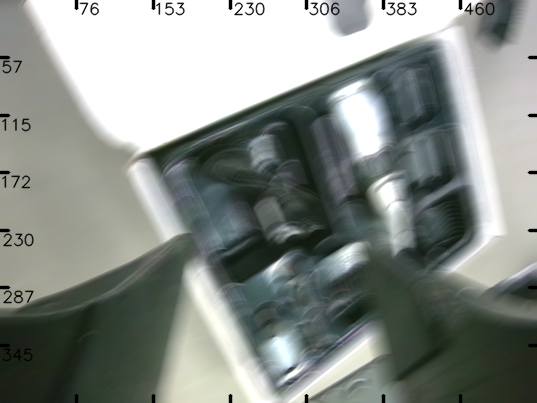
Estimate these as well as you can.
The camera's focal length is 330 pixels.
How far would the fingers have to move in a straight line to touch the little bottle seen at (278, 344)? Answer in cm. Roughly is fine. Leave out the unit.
13

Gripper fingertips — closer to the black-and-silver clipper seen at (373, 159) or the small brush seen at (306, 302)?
small brush

